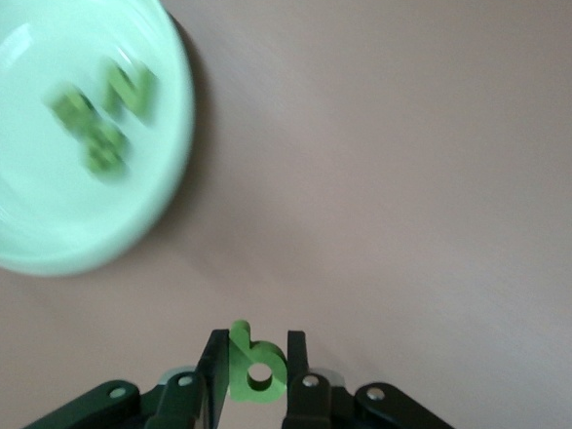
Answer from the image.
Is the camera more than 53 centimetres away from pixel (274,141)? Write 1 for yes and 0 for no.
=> 0
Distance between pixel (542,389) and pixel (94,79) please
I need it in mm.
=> 338 millimetres.
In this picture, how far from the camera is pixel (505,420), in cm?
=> 22.6 centimetres.
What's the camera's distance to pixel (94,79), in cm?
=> 24.4 centimetres.
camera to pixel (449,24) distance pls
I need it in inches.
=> 8.8 inches.
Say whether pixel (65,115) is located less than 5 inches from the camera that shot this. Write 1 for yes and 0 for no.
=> 0
